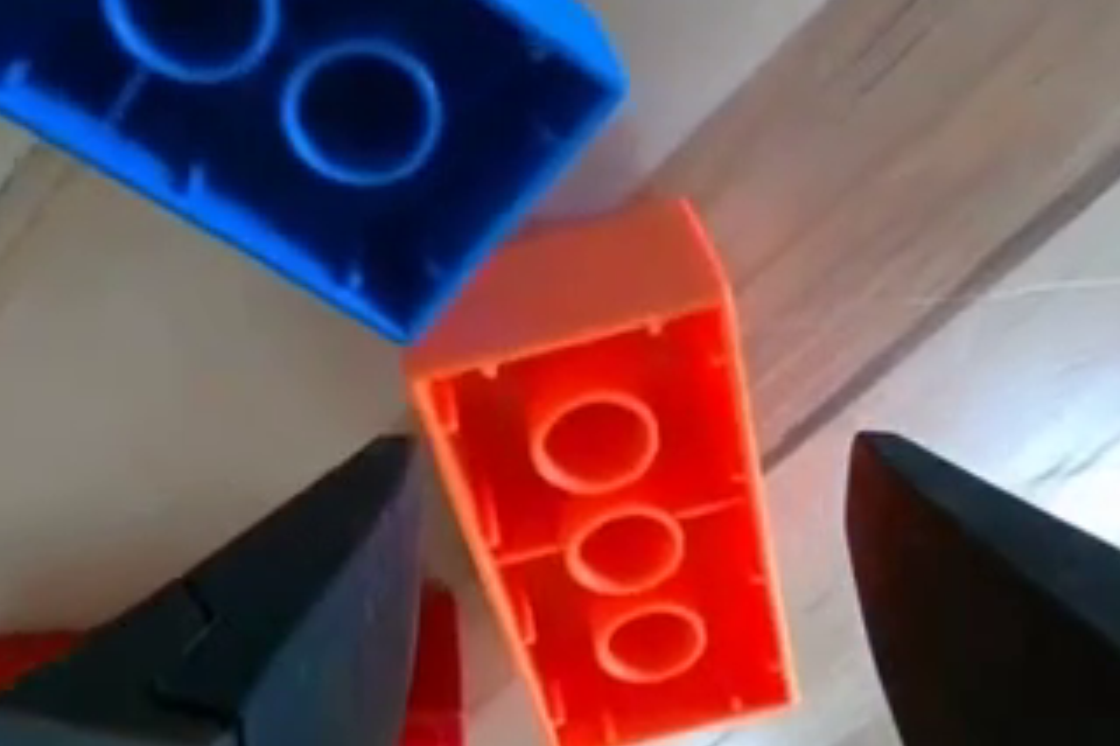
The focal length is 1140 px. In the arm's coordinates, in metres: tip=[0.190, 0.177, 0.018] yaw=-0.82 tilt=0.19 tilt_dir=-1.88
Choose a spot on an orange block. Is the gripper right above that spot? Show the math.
Orange block: pixel (575, 365)
Spot straight below the gripper: (635, 429)
Gap right in the picture: about -0.006 m
Gap up in the picture: about 0.007 m
Picture right, in the arm's axes = (cos(yaw), sin(yaw)) = (cos(-0.82), sin(-0.82)) = (0.682, -0.731)
Picture up, in the arm's axes = (-sin(yaw), cos(yaw)) = (0.731, 0.682)
Move = gap right * picture right + gap up * picture up = -0.006 * (0.682, -0.731) + 0.007 * (0.731, 0.682) = (0.001, 0.009) m
New position = tip + move = (0.190, 0.177) + (0.001, 0.009) = (0.191, 0.186) m
Length of the move = sqrt(0.001^2 + 0.009^2) = 0.009 m
Lined up (within 0.02 m)? 0.009 < 0.02, so yes
